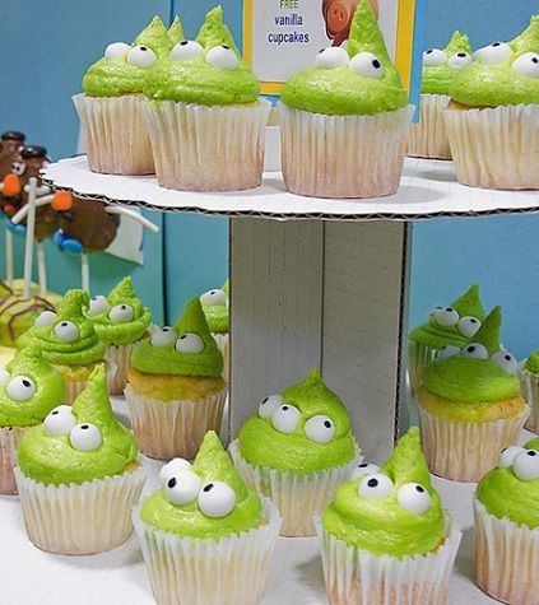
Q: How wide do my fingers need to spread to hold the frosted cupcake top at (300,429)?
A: About 6.0 centimetres.
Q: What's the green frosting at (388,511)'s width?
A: Approximately 5.1 centimetres.
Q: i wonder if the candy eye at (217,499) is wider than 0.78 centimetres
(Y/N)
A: Y
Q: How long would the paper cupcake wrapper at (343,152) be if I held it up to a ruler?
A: Roughly 6.4 centimetres.
